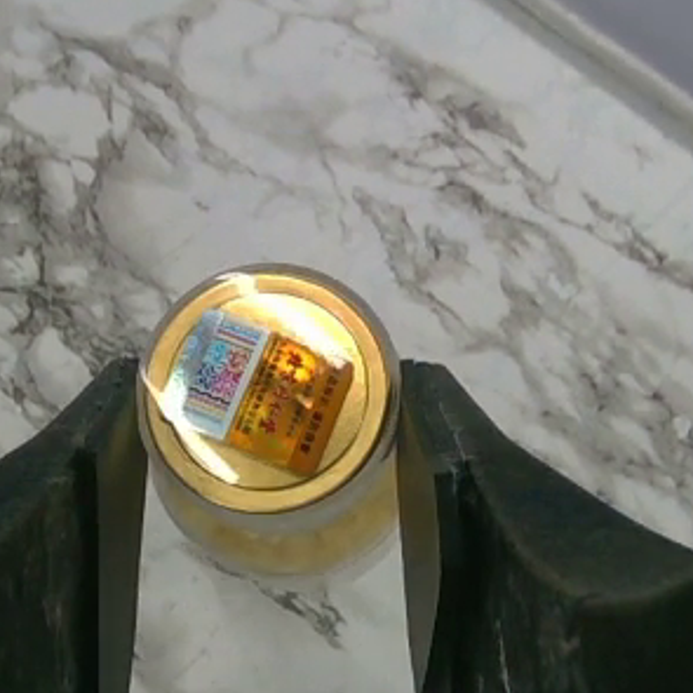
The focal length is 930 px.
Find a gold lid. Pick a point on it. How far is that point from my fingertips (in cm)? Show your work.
Where the fingertips would meet: at (276, 378), depth ≈ 14.9 cm
Gold lid: at (271, 367), depth ≈ 13.7 cm
Forward = object depth − fingertip depth = 13.7 − 14.9 = -1.2 cm
Right of the fingertips ≈ 0.0 cm
Down from the fingertips ≈ -0.3 cm
Straight-line distance = √(forward² + right² + down²) = √((-1.2)² + 0.0² + (-0.3)²) = 1.2 cm
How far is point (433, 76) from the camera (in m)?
0.53
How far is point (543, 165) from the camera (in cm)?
49.7
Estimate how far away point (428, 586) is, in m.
0.12
